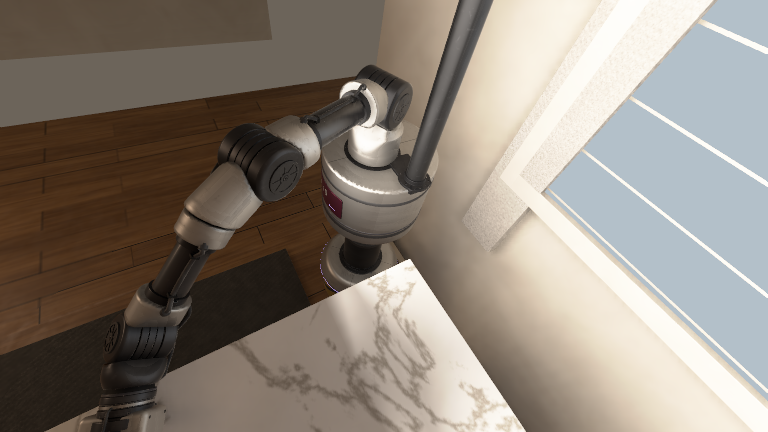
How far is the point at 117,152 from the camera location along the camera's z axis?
1.964 metres

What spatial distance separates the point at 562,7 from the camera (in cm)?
66.5

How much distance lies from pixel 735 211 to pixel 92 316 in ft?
7.318

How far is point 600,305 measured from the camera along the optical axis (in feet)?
2.696

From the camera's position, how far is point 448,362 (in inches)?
24.54

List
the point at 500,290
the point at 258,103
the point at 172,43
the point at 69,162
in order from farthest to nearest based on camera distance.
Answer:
the point at 172,43
the point at 258,103
the point at 69,162
the point at 500,290

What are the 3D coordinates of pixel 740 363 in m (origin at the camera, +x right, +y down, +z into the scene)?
(0.716, 0.296, 0.587)

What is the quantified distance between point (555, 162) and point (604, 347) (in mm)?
568

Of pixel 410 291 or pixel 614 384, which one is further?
pixel 614 384

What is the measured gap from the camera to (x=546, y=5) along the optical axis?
692mm

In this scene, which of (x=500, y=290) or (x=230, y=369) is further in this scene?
(x=500, y=290)

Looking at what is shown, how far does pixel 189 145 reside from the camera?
210.1 cm

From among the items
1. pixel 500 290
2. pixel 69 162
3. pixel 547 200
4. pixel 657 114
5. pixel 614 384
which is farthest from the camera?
pixel 69 162

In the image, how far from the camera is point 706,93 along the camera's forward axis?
19.97 inches

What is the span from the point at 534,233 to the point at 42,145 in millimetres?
2918

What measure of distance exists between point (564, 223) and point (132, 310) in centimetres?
93.4

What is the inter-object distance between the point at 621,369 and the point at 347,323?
0.805m

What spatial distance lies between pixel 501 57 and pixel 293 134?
0.683 meters

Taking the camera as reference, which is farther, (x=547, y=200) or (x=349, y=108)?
(x=547, y=200)

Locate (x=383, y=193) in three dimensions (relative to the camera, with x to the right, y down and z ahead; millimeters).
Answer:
(-1, -57, 744)

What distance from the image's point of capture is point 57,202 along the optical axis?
5.529 feet

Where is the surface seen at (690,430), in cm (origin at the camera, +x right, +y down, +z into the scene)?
(76.3, 53.4, 72.7)

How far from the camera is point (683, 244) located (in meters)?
0.602
